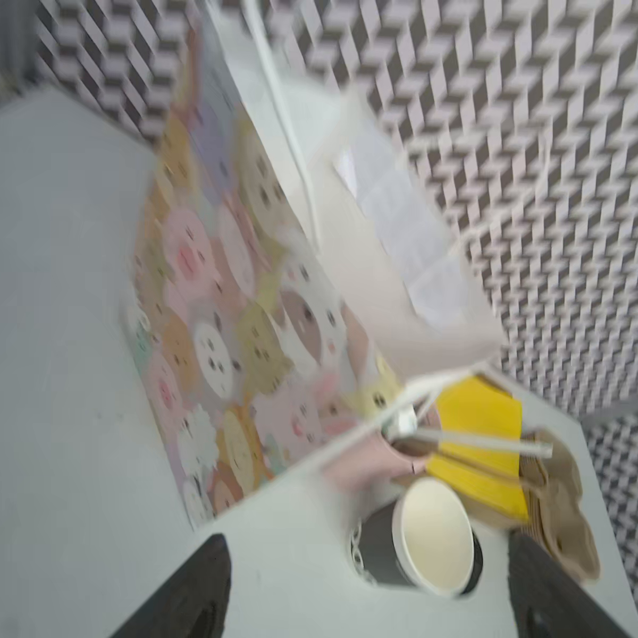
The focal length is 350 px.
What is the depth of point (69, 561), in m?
0.256
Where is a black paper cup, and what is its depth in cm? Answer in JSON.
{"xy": [413, 541], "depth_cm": 32.8}
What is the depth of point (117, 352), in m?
0.342
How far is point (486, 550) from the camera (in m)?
0.510
